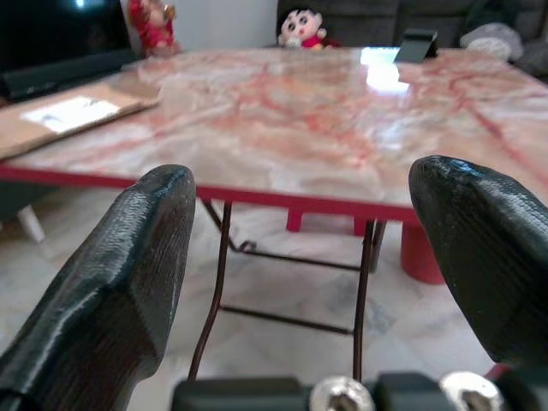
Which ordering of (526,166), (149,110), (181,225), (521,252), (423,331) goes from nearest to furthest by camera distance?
(521,252), (181,225), (526,166), (149,110), (423,331)

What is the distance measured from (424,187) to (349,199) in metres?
0.211

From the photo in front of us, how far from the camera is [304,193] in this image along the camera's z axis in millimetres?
313

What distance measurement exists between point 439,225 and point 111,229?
7.4 cm

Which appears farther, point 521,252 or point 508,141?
point 508,141

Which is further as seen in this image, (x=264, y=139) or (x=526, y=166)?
(x=264, y=139)

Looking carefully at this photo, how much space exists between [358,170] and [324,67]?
524mm

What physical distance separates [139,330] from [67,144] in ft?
1.438

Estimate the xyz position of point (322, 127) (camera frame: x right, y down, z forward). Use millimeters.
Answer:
(63, -98, 444)

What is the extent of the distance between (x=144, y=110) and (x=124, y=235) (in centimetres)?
51.2

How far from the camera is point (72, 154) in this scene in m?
0.399

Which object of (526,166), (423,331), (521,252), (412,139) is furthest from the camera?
(423,331)

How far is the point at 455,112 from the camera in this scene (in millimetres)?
477

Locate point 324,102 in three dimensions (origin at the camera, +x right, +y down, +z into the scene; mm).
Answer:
(80, -156, 535)

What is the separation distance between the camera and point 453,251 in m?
0.079

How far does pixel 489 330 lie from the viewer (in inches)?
2.75

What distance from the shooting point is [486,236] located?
0.220 ft

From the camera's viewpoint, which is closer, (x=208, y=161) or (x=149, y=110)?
(x=208, y=161)

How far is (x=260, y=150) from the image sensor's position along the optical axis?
0.393 metres

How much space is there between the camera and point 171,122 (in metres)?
0.479

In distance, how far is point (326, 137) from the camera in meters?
0.417

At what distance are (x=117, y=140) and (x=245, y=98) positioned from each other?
0.221 metres

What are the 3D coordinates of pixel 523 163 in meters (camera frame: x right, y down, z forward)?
(0.251, -0.041, 0.346)
